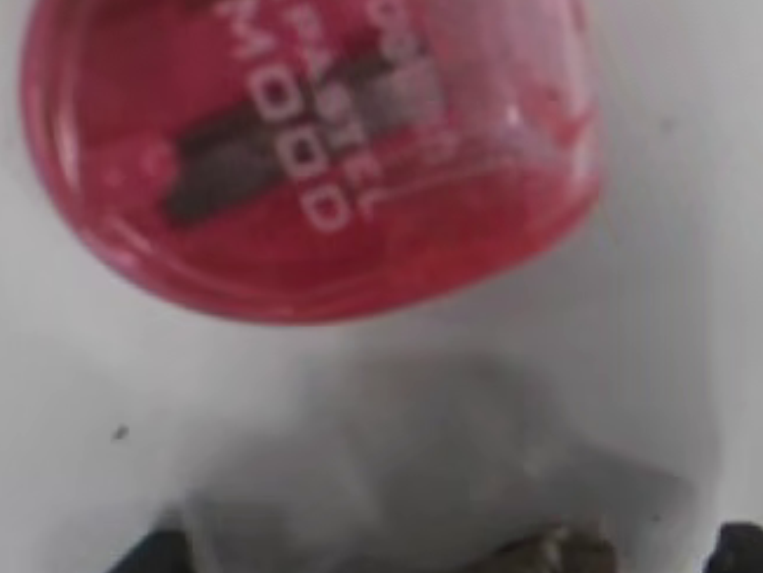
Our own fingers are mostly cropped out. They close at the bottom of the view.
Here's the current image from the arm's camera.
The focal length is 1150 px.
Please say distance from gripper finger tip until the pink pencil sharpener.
~0.056 metres
